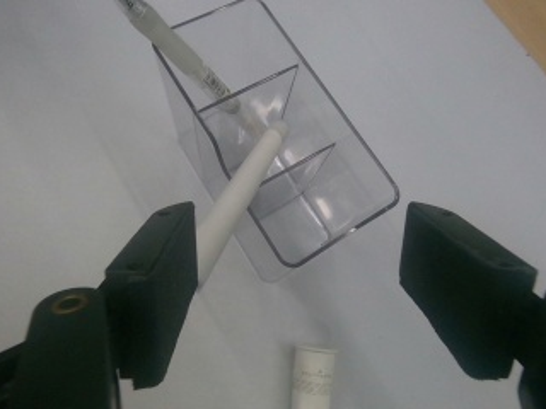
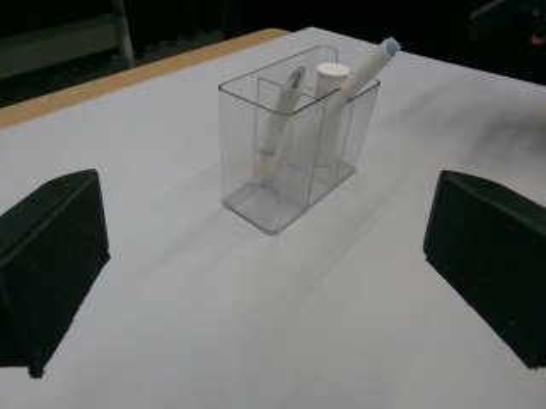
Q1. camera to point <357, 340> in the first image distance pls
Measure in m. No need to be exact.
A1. about 0.25m

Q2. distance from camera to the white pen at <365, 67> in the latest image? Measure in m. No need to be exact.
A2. about 0.26m

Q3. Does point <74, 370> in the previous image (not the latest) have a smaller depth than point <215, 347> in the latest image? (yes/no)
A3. yes

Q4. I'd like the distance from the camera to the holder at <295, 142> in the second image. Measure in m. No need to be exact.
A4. about 0.24m

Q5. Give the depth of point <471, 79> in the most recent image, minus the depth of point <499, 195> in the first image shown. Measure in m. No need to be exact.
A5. 0.25m

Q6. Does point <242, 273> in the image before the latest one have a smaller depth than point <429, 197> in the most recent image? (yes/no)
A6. yes

